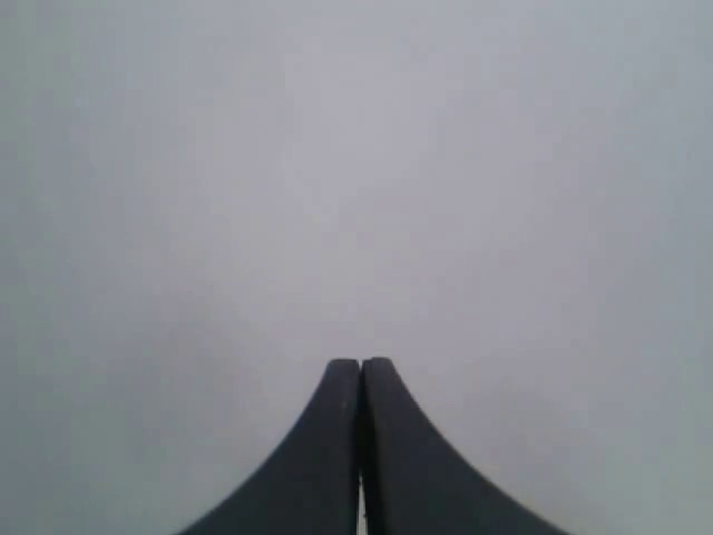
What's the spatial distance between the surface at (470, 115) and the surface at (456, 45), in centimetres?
about 5.8 cm

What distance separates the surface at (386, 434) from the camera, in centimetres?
about 8.5 cm

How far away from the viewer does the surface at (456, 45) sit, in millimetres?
about 451 mm

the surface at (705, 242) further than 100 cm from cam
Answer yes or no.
no

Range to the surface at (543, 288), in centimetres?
about 45.0 cm

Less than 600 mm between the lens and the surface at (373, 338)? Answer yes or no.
yes

